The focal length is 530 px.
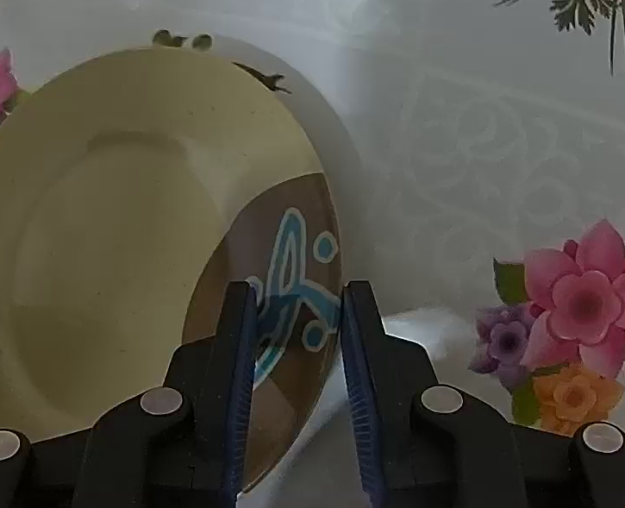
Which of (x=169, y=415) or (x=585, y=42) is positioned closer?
(x=169, y=415)

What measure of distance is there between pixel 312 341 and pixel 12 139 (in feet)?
0.43

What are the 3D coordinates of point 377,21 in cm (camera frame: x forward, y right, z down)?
(15.3, 2.1, -7.2)

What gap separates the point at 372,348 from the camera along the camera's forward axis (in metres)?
0.10

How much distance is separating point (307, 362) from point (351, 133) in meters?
0.07

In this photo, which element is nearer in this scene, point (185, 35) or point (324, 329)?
point (324, 329)

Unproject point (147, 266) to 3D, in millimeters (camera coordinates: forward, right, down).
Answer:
(152, -48, 4)

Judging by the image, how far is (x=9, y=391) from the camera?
15.6cm

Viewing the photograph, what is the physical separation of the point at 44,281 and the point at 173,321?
0.177ft

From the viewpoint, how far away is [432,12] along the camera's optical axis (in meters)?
0.15

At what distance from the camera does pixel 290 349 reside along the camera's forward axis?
0.12 m

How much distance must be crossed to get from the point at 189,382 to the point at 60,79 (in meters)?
0.13

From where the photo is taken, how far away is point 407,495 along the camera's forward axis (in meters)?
0.07

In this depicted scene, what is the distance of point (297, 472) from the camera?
13.9 centimetres

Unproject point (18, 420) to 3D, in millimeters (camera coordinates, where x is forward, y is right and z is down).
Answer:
(152, -96, 60)

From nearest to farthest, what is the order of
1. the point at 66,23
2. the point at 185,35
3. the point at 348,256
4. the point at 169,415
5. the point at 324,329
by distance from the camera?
the point at 169,415 < the point at 324,329 < the point at 348,256 < the point at 185,35 < the point at 66,23

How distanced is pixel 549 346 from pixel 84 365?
0.439 feet

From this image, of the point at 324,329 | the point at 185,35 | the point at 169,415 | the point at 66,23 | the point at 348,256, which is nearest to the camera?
the point at 169,415

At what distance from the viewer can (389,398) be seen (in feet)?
0.28

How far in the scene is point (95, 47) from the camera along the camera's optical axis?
0.18 meters

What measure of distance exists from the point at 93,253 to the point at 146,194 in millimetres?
27

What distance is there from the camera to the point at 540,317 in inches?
5.04

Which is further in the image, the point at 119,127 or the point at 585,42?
the point at 119,127
